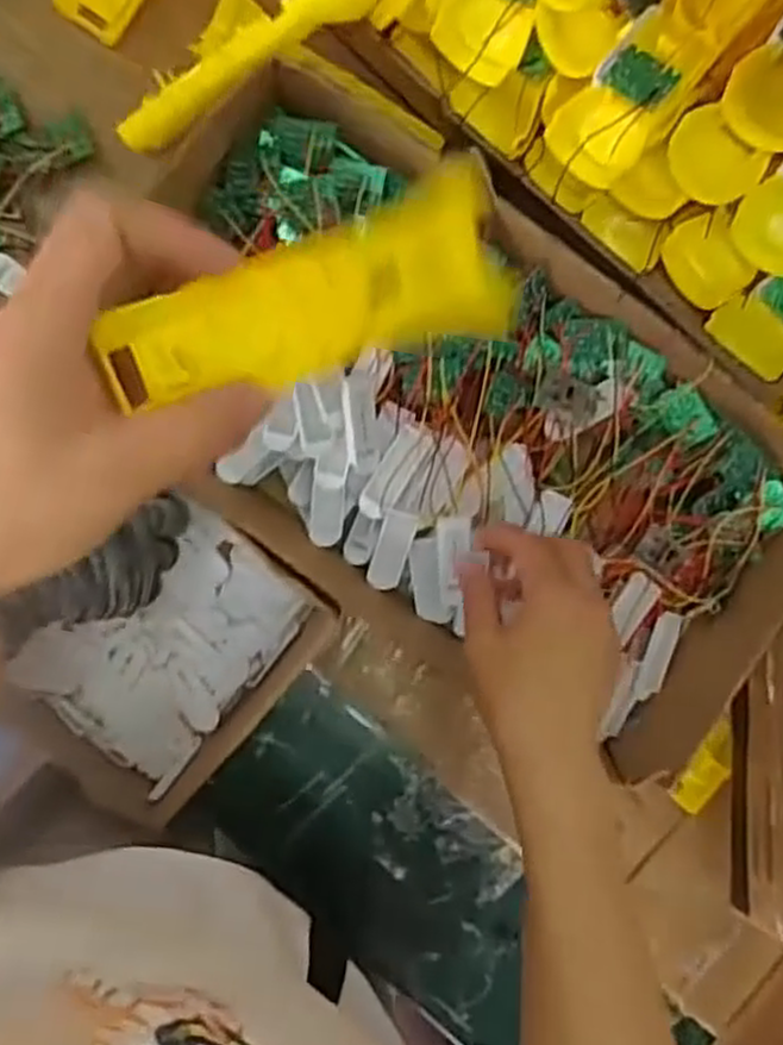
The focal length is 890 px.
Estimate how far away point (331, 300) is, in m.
0.32
